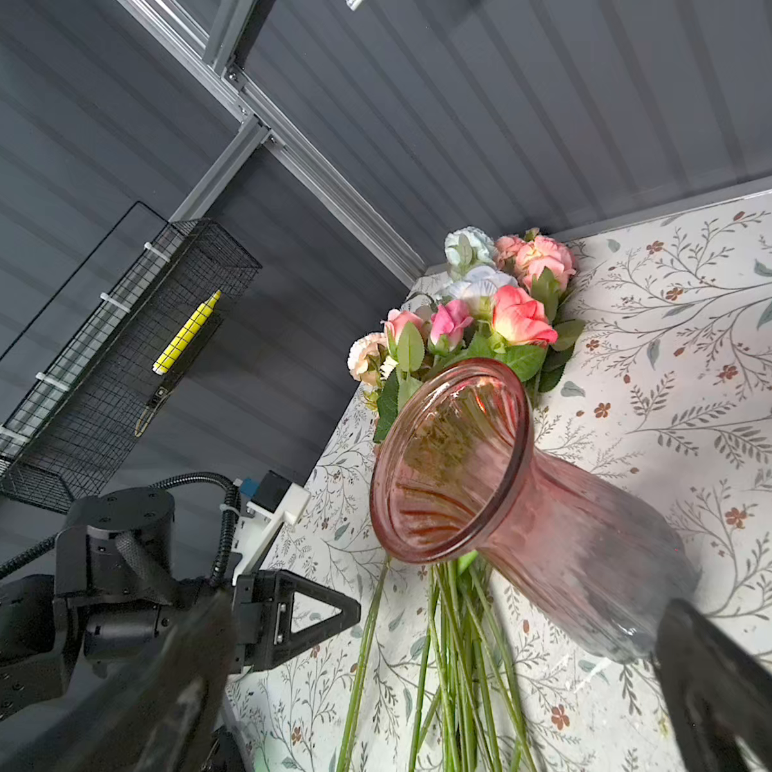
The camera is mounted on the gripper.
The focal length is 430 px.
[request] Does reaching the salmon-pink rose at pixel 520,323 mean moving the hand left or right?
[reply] Right.
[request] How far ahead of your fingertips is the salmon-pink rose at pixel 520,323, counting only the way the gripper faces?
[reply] 14 inches from the fingertips.
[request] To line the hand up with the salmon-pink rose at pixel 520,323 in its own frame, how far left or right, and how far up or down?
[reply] Shift 3 inches right and 3 inches down.
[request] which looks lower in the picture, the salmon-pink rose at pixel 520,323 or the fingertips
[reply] In the picture, the fingertips appear lower than the salmon-pink rose at pixel 520,323.
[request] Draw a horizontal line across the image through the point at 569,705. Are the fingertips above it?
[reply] Yes.
